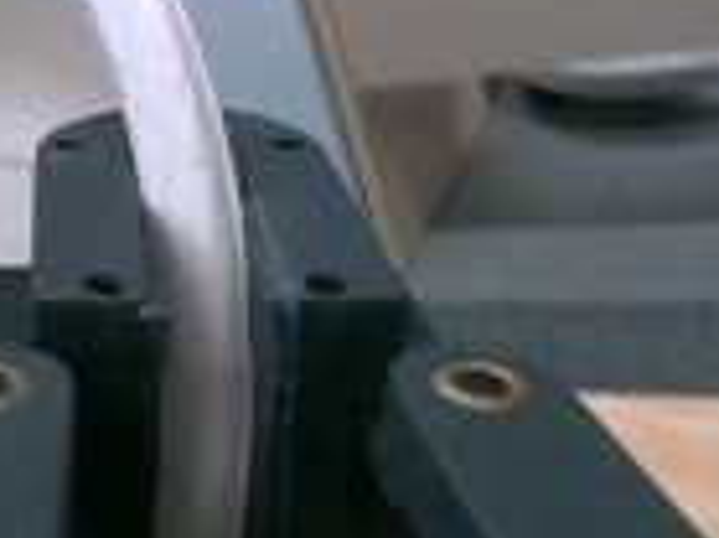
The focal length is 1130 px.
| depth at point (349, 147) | 5.7 ft |
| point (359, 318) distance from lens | 0.3 ft |
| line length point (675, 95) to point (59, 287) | 7.0 ft |
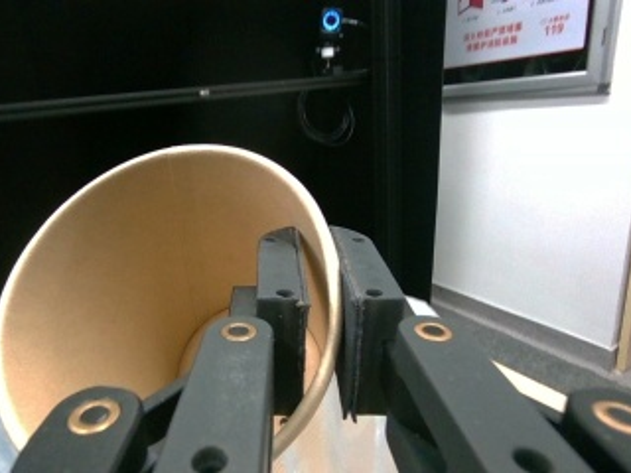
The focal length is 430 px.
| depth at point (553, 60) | 4.6 ft |
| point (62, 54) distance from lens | 3.5 ft |
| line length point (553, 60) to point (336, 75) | 2.3 ft |
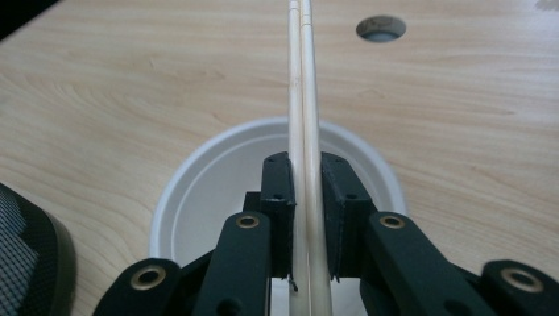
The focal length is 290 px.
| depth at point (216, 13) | 1.2 ft |
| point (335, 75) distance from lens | 0.9 ft |
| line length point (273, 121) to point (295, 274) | 0.4 ft |
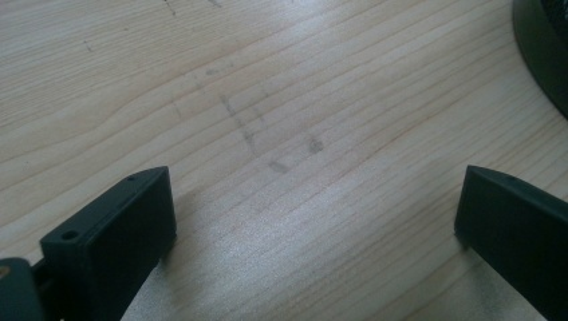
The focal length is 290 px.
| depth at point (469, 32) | 0.5 ft |
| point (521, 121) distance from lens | 0.4 ft |
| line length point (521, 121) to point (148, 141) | 0.5 ft |
